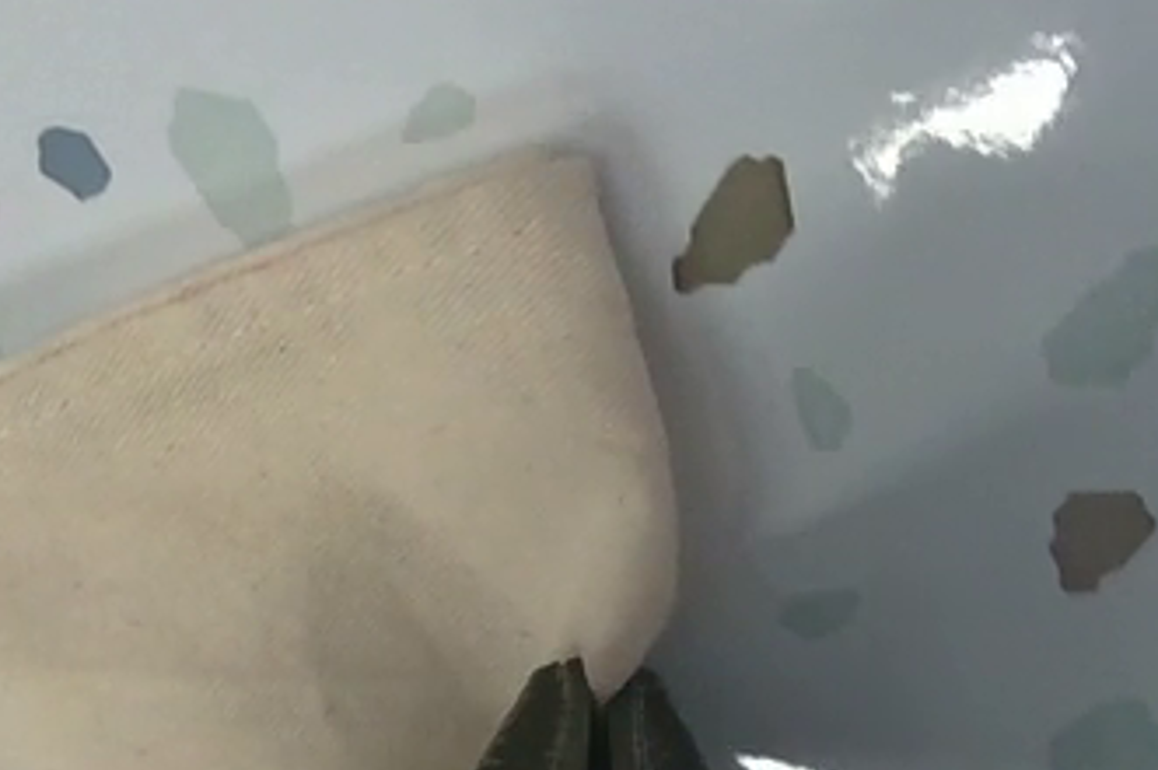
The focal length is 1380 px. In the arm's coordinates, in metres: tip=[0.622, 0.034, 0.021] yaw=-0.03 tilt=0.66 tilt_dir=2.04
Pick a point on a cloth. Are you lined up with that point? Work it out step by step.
Cloth: at (134, 631)
Spot straight below the gripper: (608, 688)
Error right in the picture ≈ -0.062 m
Error up in the picture ≈ -0.001 m
Picture right, in the arm's axes = (cos(yaw), sin(yaw)) = (cos(-0.03), sin(-0.03)) = (1.000, -0.030)
Picture up, in the arm's axes = (-sin(yaw), cos(yaw)) = (0.030, 1.000)
Move = error right * picture right + error up * picture up = -0.062 * (1.000, -0.030) + (-0.001) * (0.030, 1.000) = (-0.062, 0.001) m
Goal = tip + move = (0.622, 0.034) + (-0.062, 0.001) = (0.560, 0.035) m
Distance to move = sqrt((-0.062)^2 + 0.001^2) = 0.062 m
Lined up (within 0.02 m)? 0.062 >= 0.02, so no
